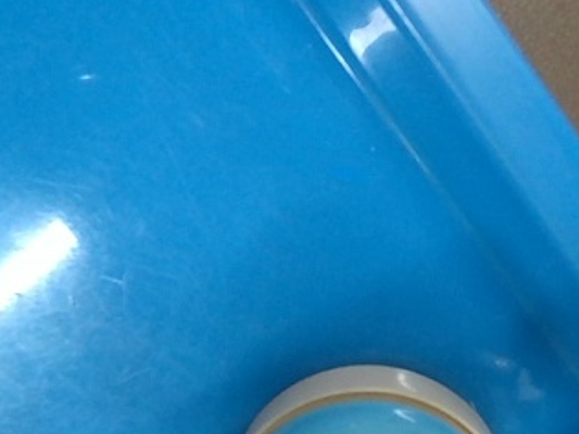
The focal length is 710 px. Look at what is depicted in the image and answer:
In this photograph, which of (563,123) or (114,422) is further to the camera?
(114,422)

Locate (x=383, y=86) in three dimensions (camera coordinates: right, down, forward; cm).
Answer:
(1.9, -2.6, 14.4)

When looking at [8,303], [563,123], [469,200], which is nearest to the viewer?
[563,123]

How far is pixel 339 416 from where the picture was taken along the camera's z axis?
0.439 ft

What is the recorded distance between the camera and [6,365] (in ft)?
0.53

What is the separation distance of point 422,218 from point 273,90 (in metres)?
0.04

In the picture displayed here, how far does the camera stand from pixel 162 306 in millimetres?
158

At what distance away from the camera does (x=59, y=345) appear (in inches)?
6.34

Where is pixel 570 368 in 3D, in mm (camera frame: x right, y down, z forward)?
(62, 33, 147)

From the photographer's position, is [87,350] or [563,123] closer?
[563,123]

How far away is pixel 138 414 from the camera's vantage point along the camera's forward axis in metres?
0.16

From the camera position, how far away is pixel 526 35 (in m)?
0.14

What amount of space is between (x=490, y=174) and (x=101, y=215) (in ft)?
0.27

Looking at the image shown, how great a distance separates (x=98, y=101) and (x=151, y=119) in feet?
0.04

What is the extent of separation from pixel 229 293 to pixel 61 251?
0.04 metres

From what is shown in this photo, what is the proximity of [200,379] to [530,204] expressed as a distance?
83 mm

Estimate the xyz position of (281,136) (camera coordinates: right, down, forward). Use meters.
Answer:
(-0.001, -0.016, 0.151)

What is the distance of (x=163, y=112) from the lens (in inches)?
6.01

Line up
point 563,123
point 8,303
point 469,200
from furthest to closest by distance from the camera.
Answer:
point 8,303 → point 469,200 → point 563,123

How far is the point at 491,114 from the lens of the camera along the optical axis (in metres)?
0.12

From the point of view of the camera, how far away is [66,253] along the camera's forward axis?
0.16 m

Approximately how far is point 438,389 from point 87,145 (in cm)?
8.9

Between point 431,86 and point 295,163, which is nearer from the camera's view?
point 431,86
